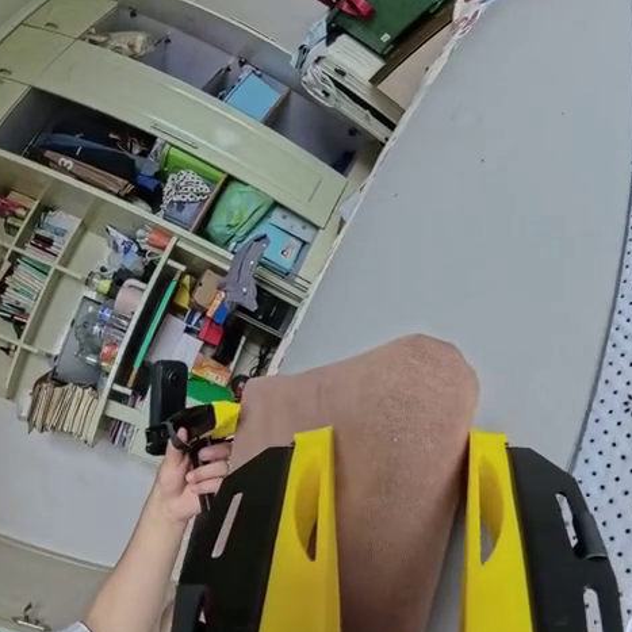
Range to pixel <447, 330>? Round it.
About 30 centimeters from the camera.
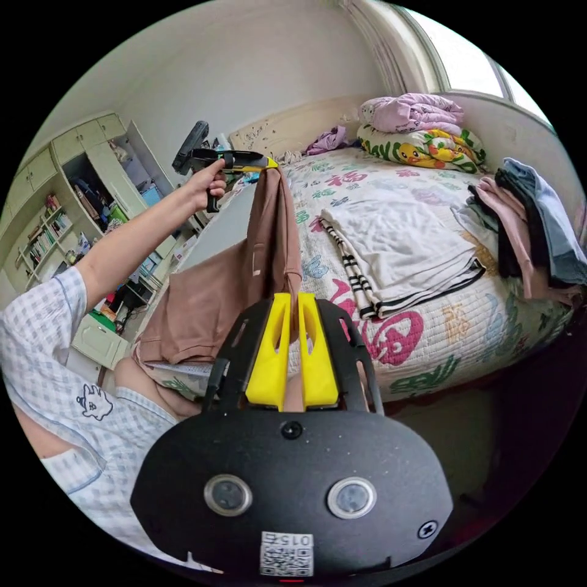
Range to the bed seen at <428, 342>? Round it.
About 26 centimeters from the camera.
